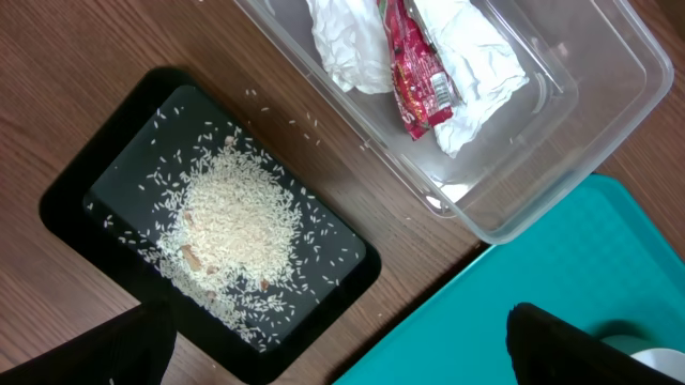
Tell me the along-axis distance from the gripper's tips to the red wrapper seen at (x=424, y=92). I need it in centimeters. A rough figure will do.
26 centimeters
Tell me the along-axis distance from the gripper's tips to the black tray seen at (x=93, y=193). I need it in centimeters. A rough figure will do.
23 centimeters
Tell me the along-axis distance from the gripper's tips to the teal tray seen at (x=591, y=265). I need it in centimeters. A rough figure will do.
24 centimeters
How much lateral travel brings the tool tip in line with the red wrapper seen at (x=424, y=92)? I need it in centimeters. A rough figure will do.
7 centimeters to the right
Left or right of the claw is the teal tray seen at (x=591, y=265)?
right
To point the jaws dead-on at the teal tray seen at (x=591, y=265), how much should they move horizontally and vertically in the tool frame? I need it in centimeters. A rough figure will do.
28 centimeters to the right and 17 centimeters down
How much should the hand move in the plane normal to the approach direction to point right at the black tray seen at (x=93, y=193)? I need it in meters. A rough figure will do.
0.25 meters to the left and 0.08 meters down
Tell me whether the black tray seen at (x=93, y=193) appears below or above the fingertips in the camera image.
above
